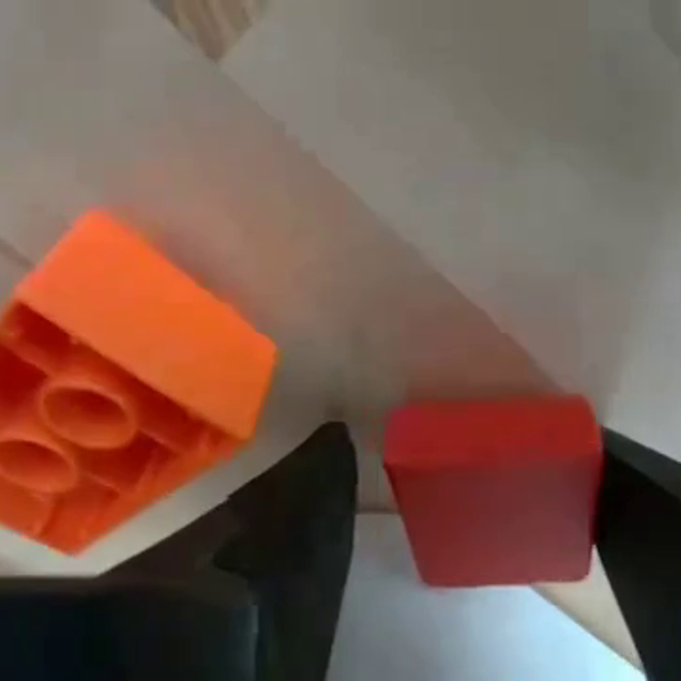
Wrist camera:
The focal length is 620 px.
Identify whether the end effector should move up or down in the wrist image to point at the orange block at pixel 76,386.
Up
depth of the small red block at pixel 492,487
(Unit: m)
About 0.10 metres
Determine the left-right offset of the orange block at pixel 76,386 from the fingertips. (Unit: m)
Left 0.05 metres
